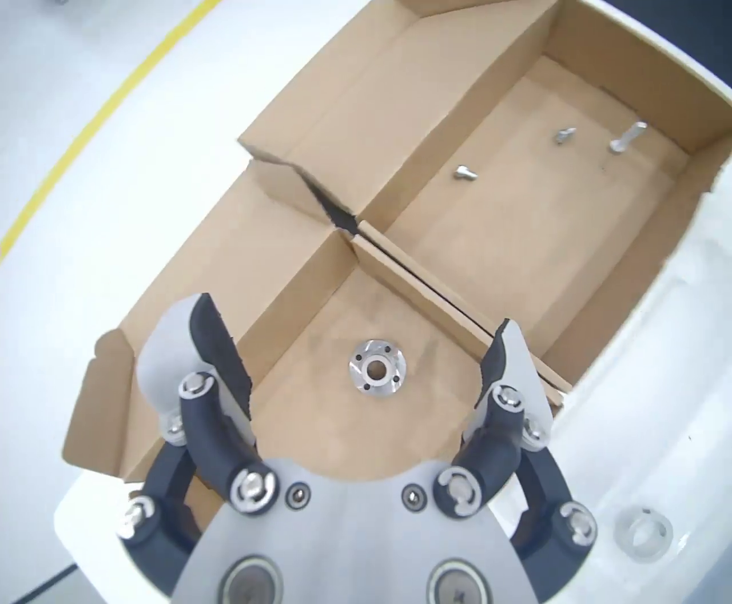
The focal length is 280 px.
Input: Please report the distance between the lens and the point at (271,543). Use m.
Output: 0.051 meters
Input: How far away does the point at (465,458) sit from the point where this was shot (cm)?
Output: 6.9 centimeters
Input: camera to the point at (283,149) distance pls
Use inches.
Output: 14.1 inches
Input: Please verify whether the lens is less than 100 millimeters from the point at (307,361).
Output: no
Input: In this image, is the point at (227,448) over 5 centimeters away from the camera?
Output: yes
